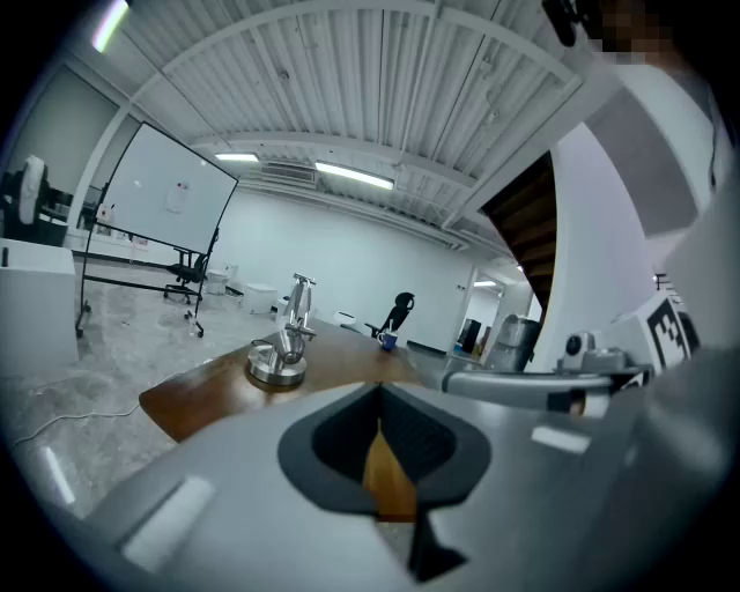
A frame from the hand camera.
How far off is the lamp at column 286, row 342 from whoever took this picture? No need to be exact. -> 0.4 meters or so.
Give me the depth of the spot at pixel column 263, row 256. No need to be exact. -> It's roughly 3.2 meters from the lens.
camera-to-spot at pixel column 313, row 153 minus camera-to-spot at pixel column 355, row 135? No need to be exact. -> About 0.5 meters further away.
